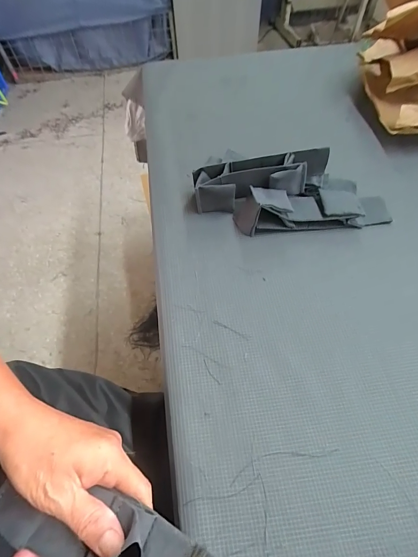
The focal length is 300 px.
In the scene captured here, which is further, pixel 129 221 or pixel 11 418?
pixel 129 221

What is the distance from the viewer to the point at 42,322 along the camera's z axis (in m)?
1.25

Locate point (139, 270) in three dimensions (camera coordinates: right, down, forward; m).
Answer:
(-0.318, -0.038, 1.399)

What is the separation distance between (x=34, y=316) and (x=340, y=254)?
1.29 m

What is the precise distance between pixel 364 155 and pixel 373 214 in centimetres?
14.2

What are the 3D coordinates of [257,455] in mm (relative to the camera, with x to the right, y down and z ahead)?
(43, 156, 269)

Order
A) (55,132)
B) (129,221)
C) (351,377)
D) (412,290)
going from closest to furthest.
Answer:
(351,377)
(412,290)
(129,221)
(55,132)

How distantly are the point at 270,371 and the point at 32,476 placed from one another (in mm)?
214

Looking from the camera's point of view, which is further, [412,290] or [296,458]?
[412,290]

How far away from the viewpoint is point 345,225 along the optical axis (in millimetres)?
404

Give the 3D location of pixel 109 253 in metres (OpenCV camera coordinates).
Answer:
(-0.478, -0.119, 1.460)

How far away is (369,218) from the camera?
0.41m

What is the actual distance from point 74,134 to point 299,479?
257.7 cm

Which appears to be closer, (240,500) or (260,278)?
(240,500)

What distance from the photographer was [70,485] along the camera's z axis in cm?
19.0

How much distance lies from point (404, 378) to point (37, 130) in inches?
113.20

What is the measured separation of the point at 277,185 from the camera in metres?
0.40

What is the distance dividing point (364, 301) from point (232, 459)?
226 millimetres

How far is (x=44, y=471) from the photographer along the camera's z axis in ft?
0.61

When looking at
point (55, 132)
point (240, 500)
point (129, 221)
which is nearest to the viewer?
point (240, 500)

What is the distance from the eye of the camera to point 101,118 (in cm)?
236.3

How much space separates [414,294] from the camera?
0.36m

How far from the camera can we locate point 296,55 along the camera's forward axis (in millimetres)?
650
